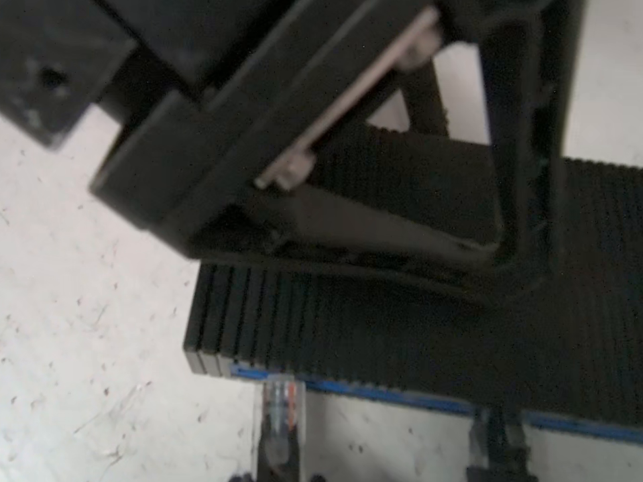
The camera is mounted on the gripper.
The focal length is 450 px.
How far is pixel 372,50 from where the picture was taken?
5.1 cm

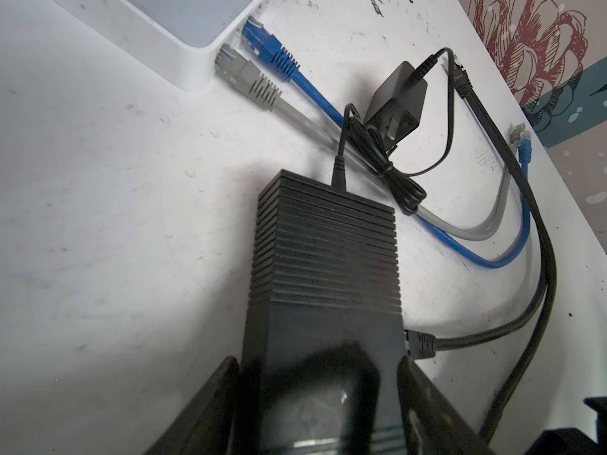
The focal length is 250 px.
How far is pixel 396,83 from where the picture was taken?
16.0 cm

